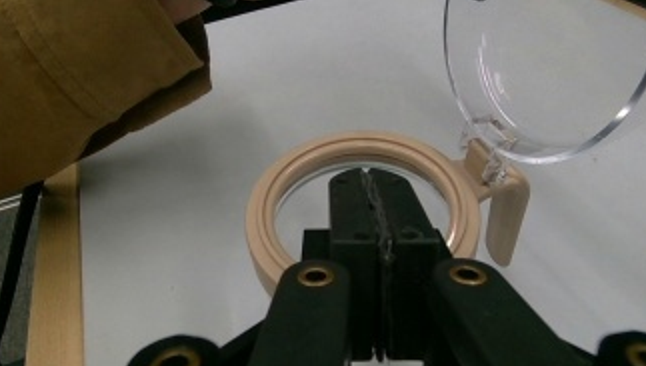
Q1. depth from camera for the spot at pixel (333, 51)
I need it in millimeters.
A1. 395

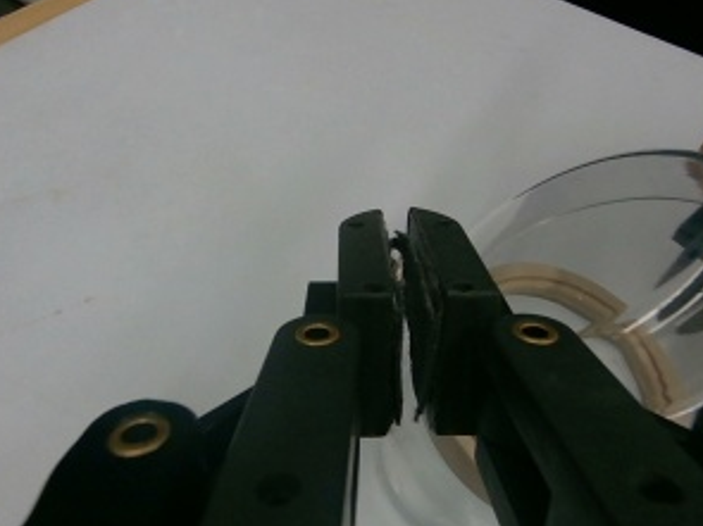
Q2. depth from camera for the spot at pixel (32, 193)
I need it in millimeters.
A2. 274

